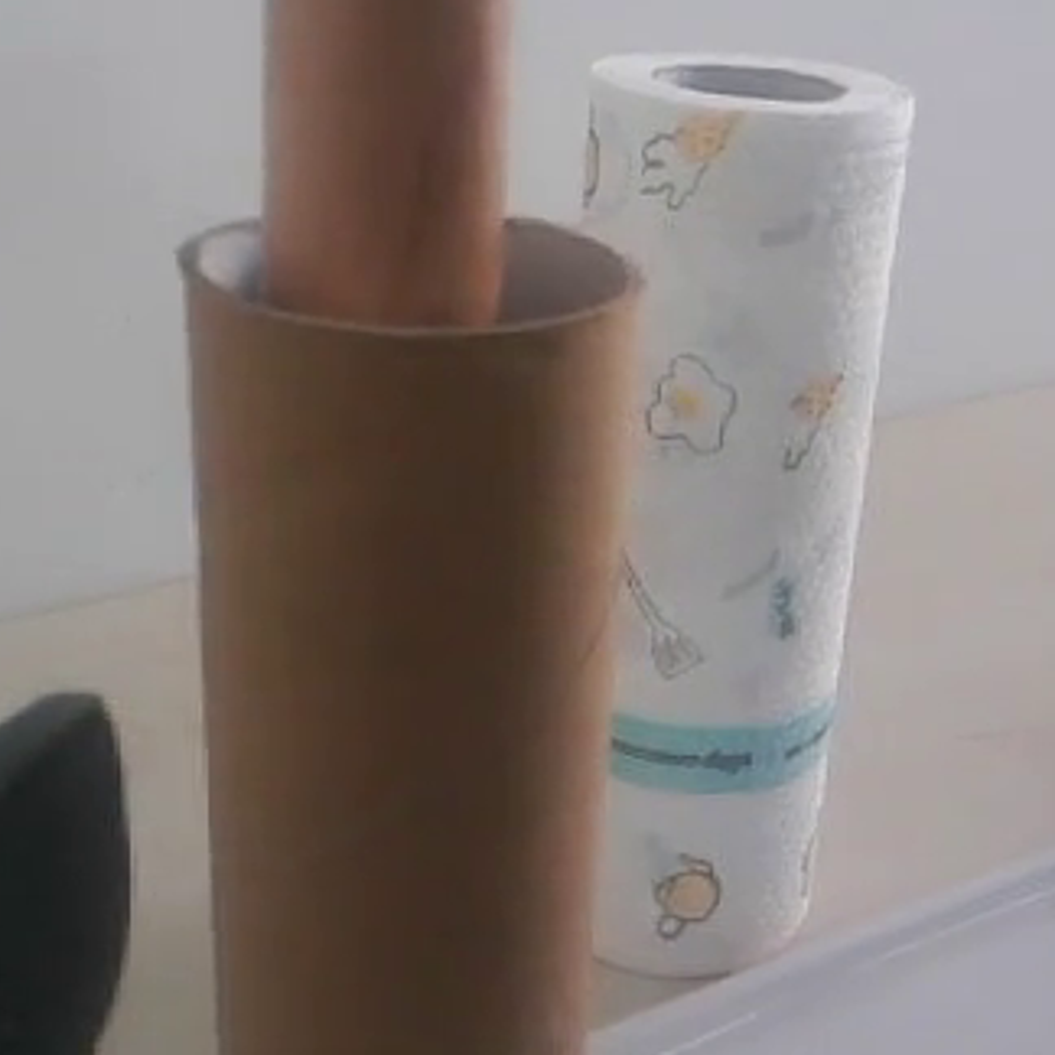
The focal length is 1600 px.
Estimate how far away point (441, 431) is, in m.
0.15
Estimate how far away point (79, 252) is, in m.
0.56
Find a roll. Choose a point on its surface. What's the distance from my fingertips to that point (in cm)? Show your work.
Where the fingertips would meet: at (641, 869), depth ≈ 12.0 cm
Roll: at (757, 483), depth ≈ 39.5 cm
Ahead = object depth - fingertip depth = 39.5 - 12.0 = 27.5 cm
Right of the fingertips ≈ 3.2 cm
Down from the fingertips ≈ -2.2 cm
Distance = sqrt(ahead^2 + right^2 + down^2) = sqrt(27.5^2 + 3.2^2 + (-2.2)^2) = 27.8 cm
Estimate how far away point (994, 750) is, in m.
0.56
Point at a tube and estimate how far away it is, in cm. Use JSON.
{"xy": [415, 776], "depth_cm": 16.8}
